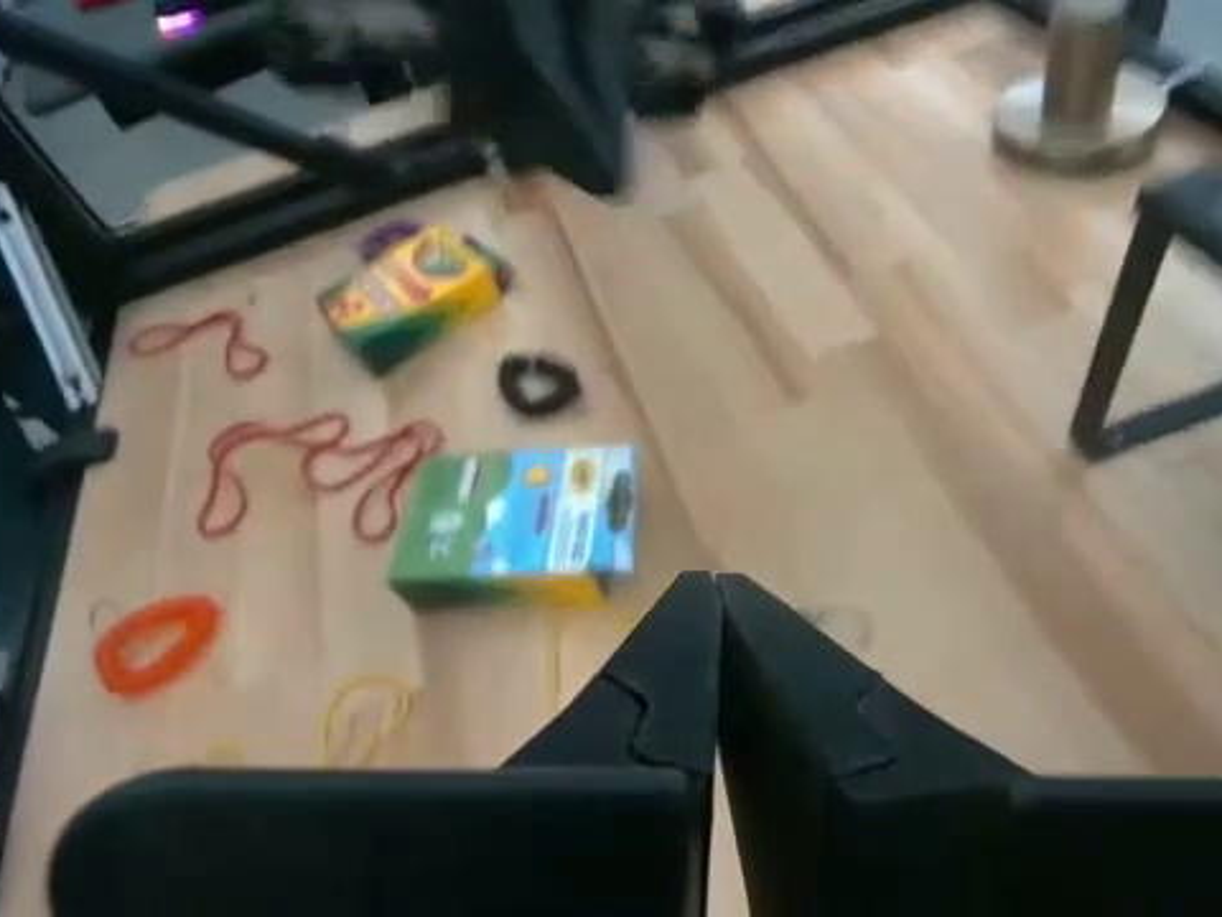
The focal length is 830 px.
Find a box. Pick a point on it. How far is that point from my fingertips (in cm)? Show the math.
Where the fingertips would meet: at (727, 603), depth ≈ 10.9 cm
Box: at (520, 518), depth ≈ 38.1 cm
Ahead = object depth − fingertip depth = 38.1 − 10.9 = 27.2 cm
Right of the fingertips ≈ -6.9 cm
Down from the fingertips ≈ 0.7 cm
Total distance = √(ahead² + right² + down²) = √(27.2² + (-6.9)² + 0.7²) = 28.1 cm
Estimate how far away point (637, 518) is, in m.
0.401
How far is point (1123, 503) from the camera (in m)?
0.353
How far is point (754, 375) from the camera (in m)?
0.445
